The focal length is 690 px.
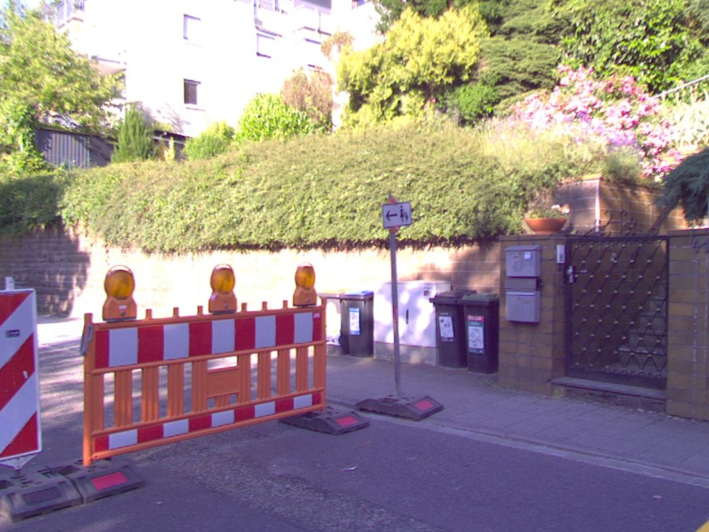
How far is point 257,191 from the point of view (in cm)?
1169

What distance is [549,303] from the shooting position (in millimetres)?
6925

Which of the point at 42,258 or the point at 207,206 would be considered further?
the point at 42,258

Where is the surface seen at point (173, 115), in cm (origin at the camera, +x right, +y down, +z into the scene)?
(-787, -640, 3076)

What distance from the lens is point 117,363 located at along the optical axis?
32.6 ft

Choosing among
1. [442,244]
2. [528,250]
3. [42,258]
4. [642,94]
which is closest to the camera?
[528,250]

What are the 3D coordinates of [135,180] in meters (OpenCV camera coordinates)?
(-4.83, -1.84, 15.67)

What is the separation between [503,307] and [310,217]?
4.05m

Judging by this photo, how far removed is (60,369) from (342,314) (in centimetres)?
398

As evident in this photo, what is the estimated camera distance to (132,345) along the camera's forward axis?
463 inches

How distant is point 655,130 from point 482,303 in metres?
3.64

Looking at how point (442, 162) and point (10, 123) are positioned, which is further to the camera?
point (10, 123)

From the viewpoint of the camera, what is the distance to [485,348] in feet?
26.5

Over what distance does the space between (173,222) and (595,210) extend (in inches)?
335

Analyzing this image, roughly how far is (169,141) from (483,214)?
19.7m

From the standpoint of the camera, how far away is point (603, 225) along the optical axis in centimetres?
753

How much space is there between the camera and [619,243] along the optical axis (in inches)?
302

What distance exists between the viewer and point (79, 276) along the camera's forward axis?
55.1ft

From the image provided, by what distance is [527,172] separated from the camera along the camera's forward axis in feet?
26.4

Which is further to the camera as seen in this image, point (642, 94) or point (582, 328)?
point (642, 94)

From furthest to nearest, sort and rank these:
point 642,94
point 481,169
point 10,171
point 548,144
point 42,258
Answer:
point 10,171 → point 42,258 → point 642,94 → point 481,169 → point 548,144

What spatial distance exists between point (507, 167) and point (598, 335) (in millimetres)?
2428

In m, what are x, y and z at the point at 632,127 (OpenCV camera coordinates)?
(3.83, -1.86, 9.28)
